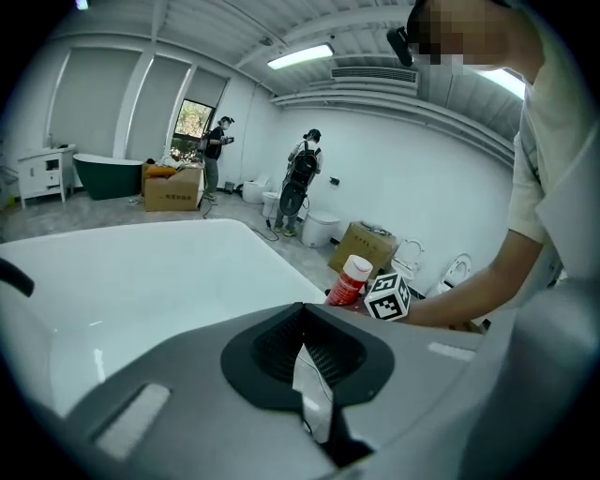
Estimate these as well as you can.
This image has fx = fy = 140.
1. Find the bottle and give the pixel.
(350, 281)
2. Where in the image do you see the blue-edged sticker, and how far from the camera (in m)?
I can't spot any blue-edged sticker.
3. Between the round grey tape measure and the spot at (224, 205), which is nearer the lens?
I can't spot any round grey tape measure.
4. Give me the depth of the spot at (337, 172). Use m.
Seen from the camera, the spot at (337, 172) lies at a depth of 2.19 m.
